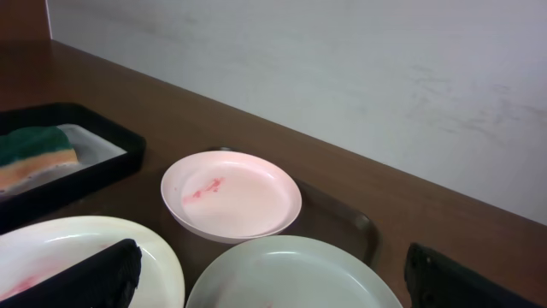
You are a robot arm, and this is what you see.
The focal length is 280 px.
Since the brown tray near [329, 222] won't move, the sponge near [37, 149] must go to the right in the image to meet it.
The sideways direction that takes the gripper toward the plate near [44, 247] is left.
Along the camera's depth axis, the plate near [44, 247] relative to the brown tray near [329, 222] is closer.
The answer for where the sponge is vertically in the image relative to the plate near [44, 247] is up.
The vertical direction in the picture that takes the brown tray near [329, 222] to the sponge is up.
